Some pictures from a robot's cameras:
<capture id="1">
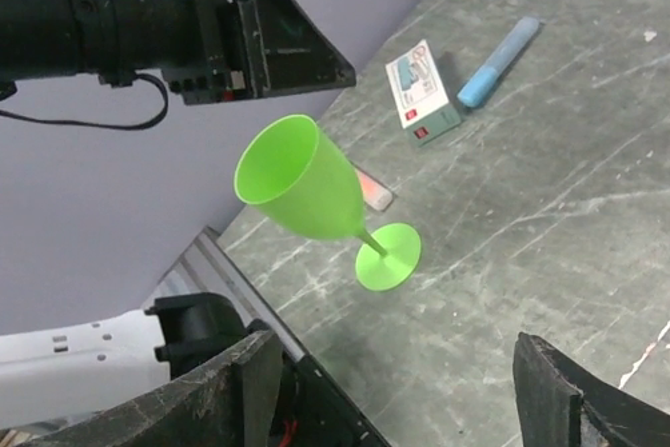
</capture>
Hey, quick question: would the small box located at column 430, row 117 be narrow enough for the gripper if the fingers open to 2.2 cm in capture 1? no
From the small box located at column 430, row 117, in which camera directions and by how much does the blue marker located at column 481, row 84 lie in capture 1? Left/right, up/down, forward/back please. 5.2 cm right, 3.5 cm up, 0.3 cm forward
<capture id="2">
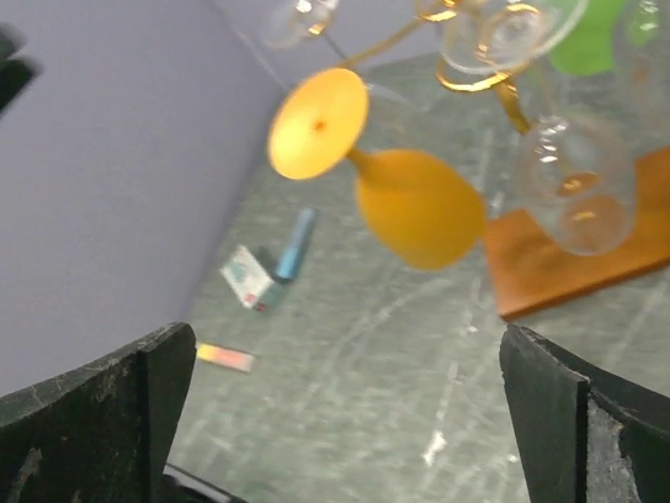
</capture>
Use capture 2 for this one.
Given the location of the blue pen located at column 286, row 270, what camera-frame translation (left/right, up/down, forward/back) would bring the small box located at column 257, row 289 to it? 3.8 cm right, 2.6 cm up, 1.4 cm forward
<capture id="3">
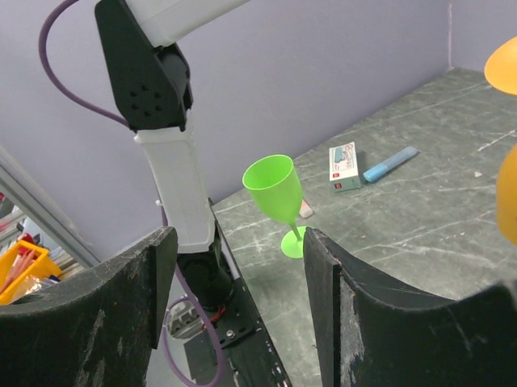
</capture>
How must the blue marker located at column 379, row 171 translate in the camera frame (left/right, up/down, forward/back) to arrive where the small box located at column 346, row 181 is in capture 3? 6.3 cm left, 1.8 cm down, 0.3 cm forward
